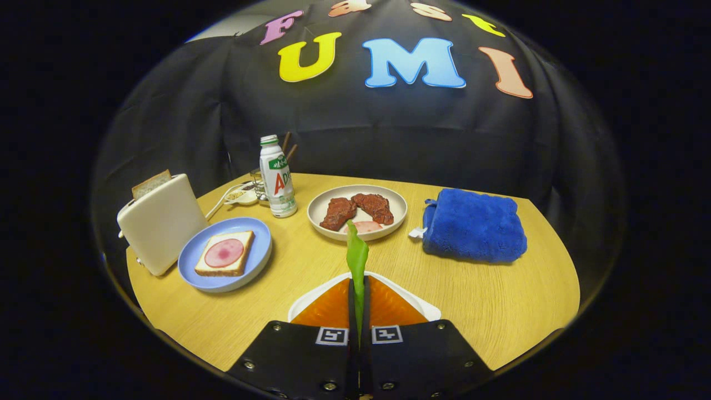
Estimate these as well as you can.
**Give me the direct distance from the spot at column 253, row 274 to the white bottle at column 277, row 178.**
About 23.0 cm

**What's the camera depth reading for the beige plate at column 319, row 214?**
About 37.9 cm

**Can you tell me whether the spot at column 253, row 274 or the white bottle at column 277, row 178 is closer to the camera?**
The spot at column 253, row 274

